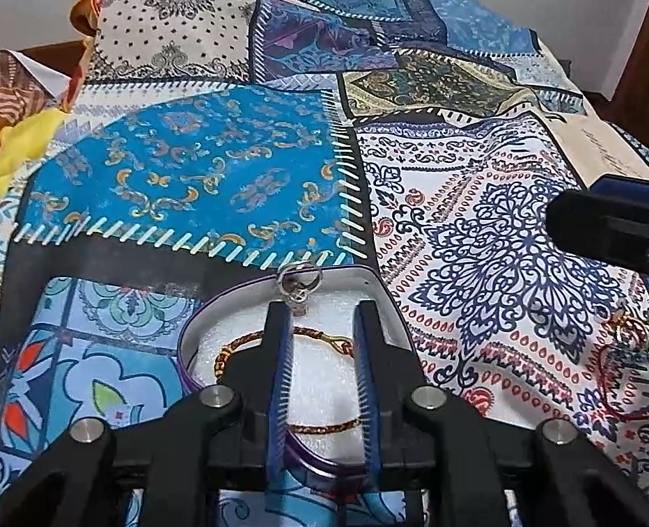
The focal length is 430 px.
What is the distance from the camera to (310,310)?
197 millimetres

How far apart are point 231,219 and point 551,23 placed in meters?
1.952

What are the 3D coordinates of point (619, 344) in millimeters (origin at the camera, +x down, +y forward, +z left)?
(45, 173, -145)

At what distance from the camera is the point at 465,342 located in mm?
194

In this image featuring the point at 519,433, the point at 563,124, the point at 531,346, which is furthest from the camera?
the point at 563,124

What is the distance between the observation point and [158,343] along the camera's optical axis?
195 millimetres

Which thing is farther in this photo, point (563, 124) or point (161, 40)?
point (161, 40)

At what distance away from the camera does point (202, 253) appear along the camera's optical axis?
0.747 feet

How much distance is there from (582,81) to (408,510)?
7.744 ft

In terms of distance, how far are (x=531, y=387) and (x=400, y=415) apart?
0.109 meters

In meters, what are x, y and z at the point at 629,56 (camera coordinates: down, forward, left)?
(-1.002, 1.593, -1.589)

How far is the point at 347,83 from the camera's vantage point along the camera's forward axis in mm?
430

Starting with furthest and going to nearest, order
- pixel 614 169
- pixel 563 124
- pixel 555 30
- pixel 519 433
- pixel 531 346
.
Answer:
pixel 555 30
pixel 563 124
pixel 614 169
pixel 531 346
pixel 519 433

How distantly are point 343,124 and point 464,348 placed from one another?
0.225 m

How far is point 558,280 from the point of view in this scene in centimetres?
19.6

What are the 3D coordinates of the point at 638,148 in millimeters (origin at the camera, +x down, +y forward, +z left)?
(-116, 374, -355)

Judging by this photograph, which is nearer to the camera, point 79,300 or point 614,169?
point 79,300

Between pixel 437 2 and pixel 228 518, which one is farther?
pixel 437 2

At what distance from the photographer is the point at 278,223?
0.853 feet

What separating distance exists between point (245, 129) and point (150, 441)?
0.965 feet

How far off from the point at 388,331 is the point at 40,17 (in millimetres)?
1569

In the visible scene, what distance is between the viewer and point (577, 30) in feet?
5.064

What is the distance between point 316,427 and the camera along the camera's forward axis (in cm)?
15.7
